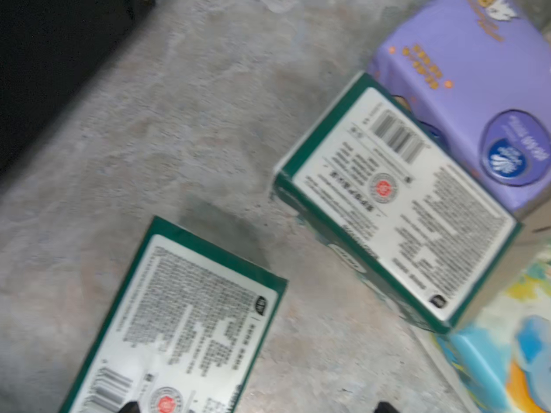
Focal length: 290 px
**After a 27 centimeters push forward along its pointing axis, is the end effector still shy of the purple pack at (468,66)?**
No

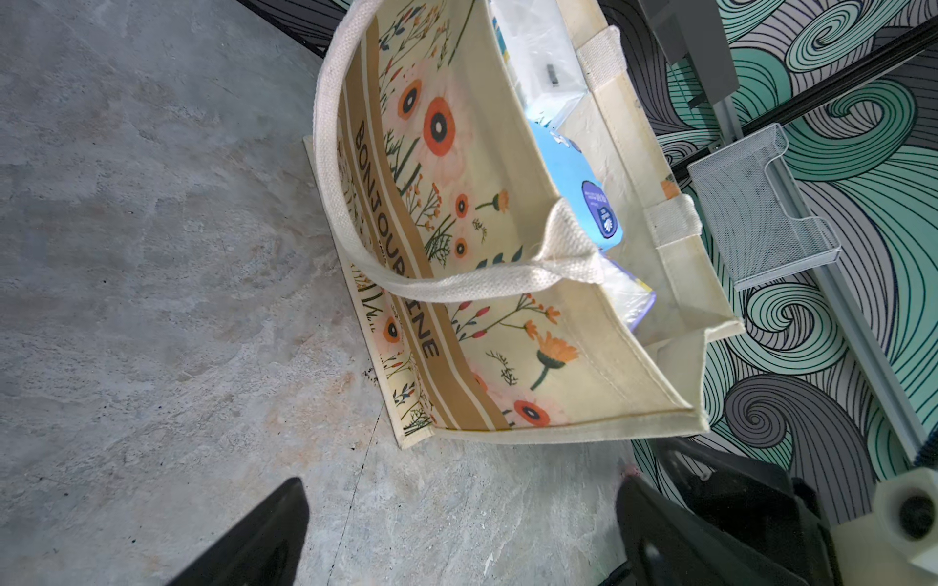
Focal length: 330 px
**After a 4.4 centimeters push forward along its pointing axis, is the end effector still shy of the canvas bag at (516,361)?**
Yes

